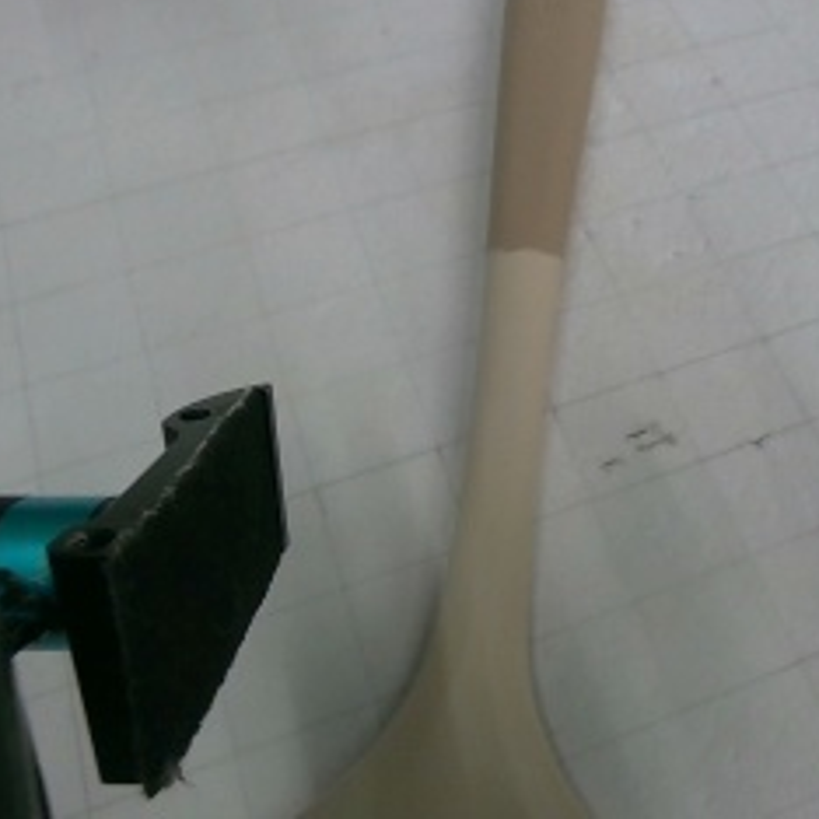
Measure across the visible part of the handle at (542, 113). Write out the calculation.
Actual span ~ 2.1 cm
Endpoints: (497, 108), (587, 119)
Span in pixels = sqrt((587 - 497)**2 + (119 - 108)**2) = 91 px
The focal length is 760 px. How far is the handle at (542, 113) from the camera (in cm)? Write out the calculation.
Distance = focal length * actual span / span in pixels = 760 * 2.1 / 91 = 17.5 cm
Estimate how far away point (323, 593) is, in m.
0.135
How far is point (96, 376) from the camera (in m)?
0.149
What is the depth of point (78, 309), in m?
0.155
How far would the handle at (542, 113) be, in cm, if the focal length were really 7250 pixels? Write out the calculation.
Distance = focal length * actual span / span in pixels = 7250 * 2.1 / 91 = 167.3 cm
